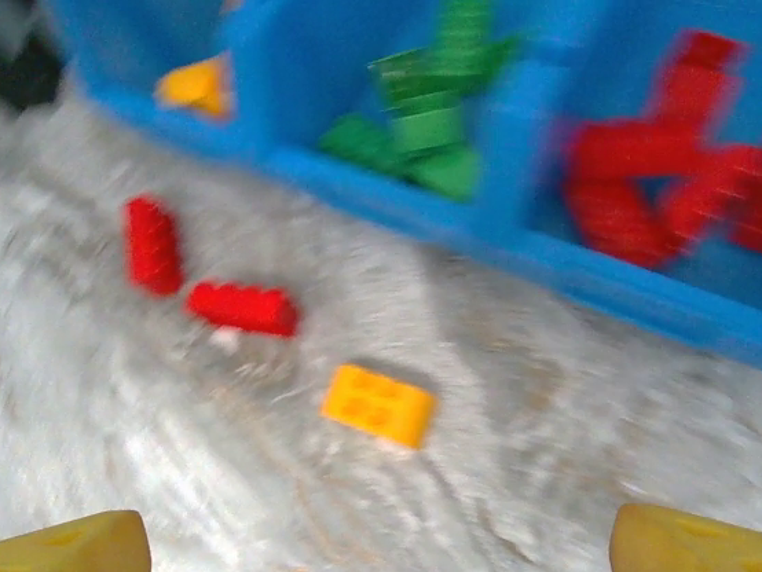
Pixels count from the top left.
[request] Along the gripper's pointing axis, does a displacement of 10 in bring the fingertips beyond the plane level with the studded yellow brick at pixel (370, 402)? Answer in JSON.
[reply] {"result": true}
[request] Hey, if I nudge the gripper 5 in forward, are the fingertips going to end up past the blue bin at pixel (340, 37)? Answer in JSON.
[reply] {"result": false}
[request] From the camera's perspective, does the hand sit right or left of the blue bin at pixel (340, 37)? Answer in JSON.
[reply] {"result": "right"}
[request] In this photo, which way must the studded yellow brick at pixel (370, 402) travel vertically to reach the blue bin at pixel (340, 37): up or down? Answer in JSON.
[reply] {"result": "up"}
